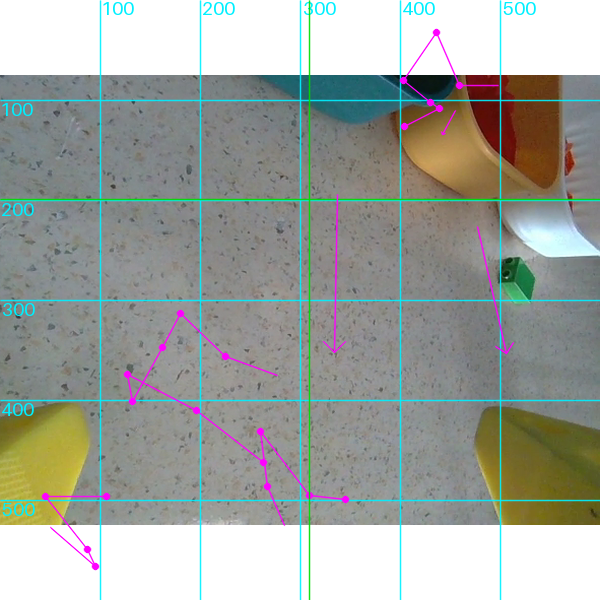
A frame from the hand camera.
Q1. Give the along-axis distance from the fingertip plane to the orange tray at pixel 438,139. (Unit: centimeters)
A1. 23.3

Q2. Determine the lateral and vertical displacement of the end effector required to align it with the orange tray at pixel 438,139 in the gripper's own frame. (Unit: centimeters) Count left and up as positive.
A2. (-11.2, 3.5)

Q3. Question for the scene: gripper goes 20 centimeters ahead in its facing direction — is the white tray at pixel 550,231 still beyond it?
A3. yes

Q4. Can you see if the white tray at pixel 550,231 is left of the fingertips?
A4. no

